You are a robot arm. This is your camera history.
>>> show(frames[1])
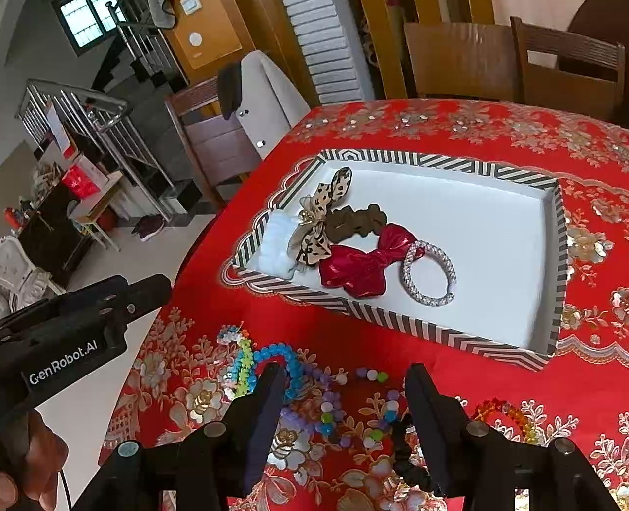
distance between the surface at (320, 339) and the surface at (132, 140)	2.228 m.
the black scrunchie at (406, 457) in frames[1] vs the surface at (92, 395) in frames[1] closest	The black scrunchie at (406, 457) in frames[1].
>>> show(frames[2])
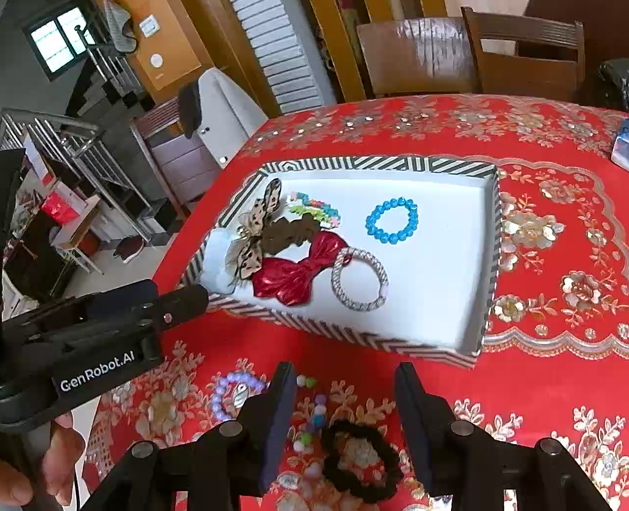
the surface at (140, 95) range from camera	2.707 m.
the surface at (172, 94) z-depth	1.060 m.
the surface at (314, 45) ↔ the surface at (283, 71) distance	0.177 m.
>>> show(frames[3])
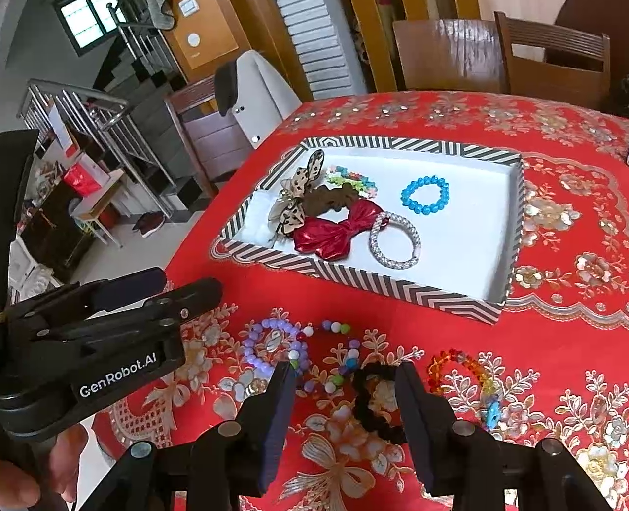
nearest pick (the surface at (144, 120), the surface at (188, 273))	The surface at (188, 273).
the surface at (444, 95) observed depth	0.542 m.
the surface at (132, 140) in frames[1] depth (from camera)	1.809 m.
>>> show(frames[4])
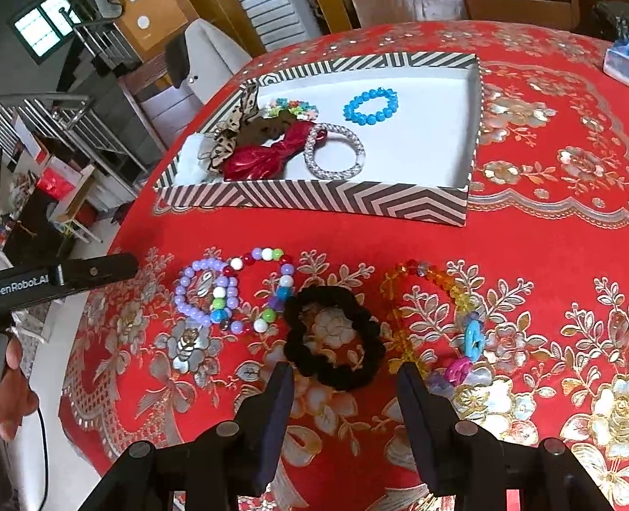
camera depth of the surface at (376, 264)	0.196 m.
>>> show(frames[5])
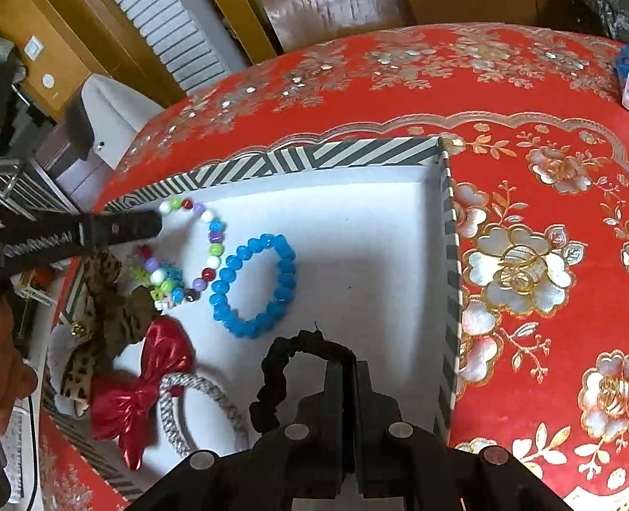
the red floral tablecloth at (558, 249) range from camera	0.129 m.
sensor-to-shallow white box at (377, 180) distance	0.185 m.
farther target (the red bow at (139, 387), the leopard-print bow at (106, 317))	The leopard-print bow.
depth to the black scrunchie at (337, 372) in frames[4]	0.160 m.
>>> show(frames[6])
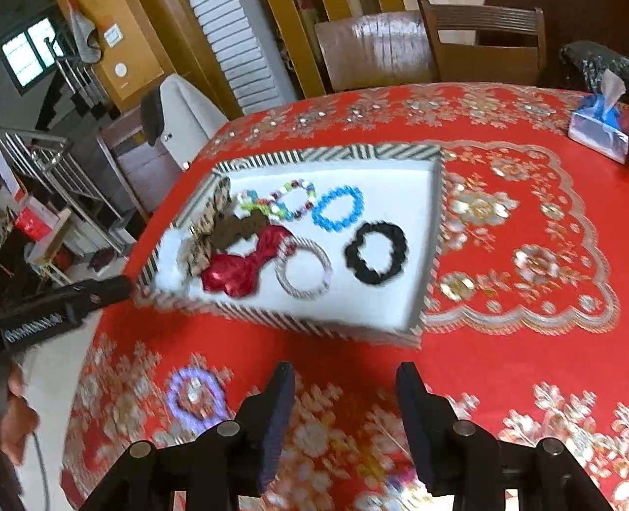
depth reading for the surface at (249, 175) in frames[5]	0.207 m.
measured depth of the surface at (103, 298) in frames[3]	0.156 m.
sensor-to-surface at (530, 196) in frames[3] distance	0.300 m.
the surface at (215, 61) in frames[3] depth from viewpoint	1.042 m.
